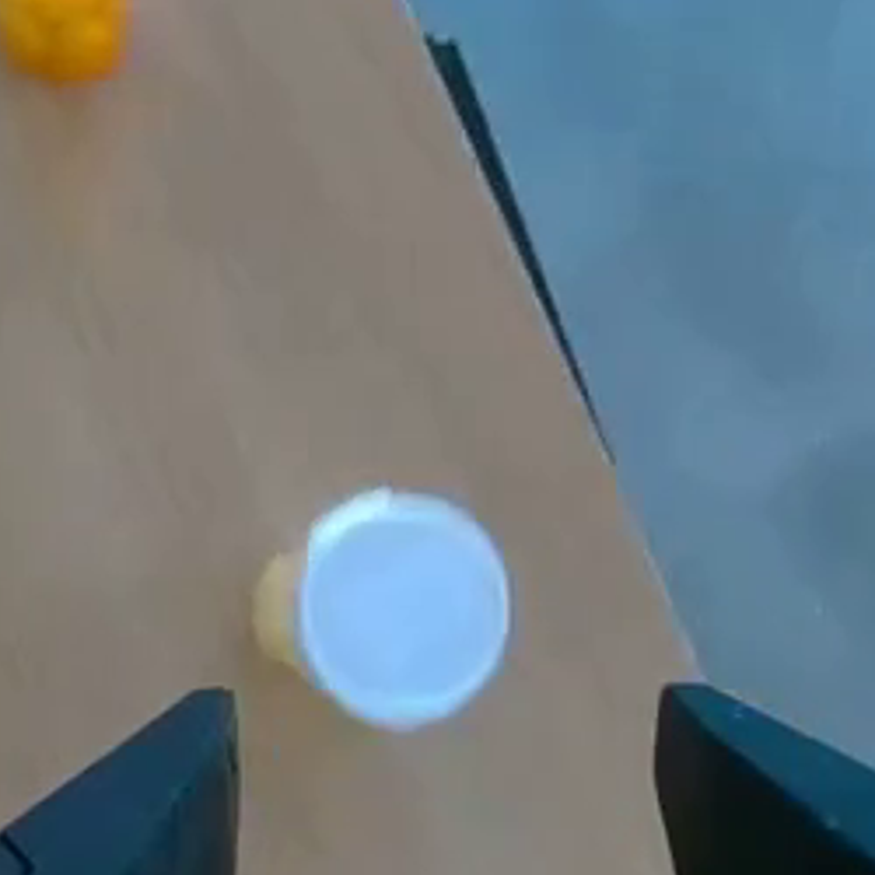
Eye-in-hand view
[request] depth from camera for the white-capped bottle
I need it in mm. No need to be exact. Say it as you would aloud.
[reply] one hundred thirty-four millimetres
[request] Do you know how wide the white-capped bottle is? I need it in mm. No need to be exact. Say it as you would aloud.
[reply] twenty-eight millimetres
